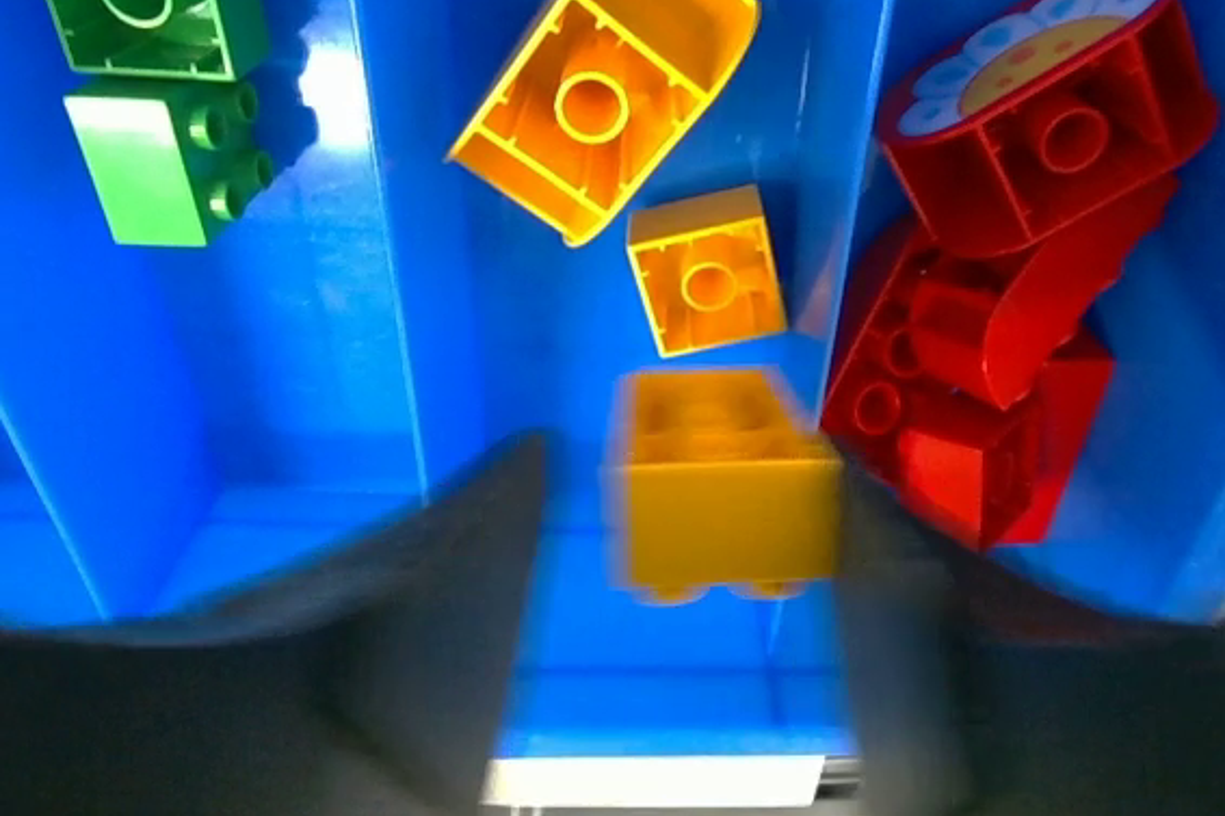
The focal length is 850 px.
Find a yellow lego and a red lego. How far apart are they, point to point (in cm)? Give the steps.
Yellow lego: pixel (633, 46), depth ≈ 14.8 cm
Red lego: pixel (1074, 100), depth ≈ 15.9 cm
Difference in the image plane ≈ 8.2 cm
Depth difference = 15.9 - 14.8 = 1.1 cm
Straight-line distance = √(difference in the image plane² + depth difference²) = √(8.2² + 1.1²) = 8.3 cm
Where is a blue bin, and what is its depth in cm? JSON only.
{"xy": [224, 408], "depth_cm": 24.1}
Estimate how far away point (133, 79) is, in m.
0.17
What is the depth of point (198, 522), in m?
0.24
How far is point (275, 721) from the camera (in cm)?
6.0
